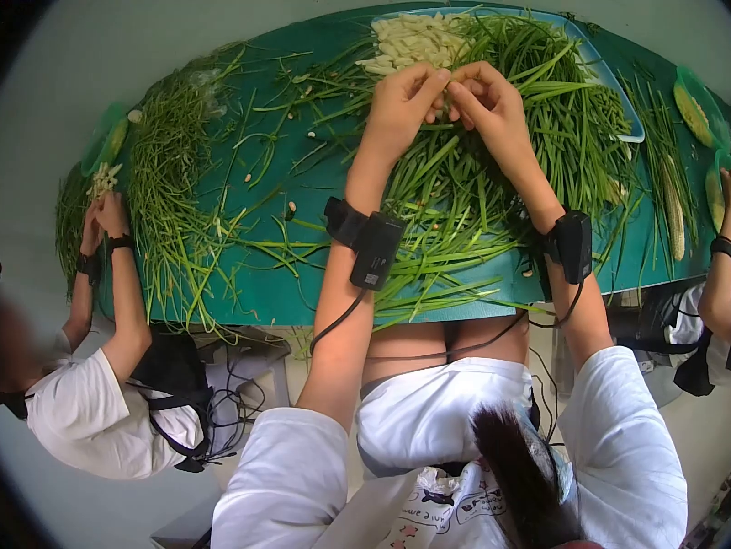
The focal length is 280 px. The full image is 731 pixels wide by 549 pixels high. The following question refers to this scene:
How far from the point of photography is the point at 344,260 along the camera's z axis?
0.28m

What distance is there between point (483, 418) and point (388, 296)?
0.606 feet

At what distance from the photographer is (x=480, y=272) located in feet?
1.06

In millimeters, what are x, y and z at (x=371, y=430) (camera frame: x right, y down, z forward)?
(5, 255, 407)

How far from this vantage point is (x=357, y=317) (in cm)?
29.8

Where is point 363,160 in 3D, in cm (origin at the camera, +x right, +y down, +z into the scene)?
(-0.3, -10.8, 25.2)

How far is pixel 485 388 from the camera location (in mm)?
399

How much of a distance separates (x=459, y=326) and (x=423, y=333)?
0.275 feet

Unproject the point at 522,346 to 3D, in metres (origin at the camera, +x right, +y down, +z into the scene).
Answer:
(0.278, 0.131, 0.435)

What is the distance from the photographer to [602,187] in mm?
257

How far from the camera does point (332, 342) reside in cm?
29.1

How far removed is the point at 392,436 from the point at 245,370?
667 millimetres

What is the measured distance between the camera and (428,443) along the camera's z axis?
35.2cm

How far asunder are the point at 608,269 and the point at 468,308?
228mm

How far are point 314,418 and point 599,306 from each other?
0.34 meters

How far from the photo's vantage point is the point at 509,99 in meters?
0.20

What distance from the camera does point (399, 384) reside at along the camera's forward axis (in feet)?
1.47
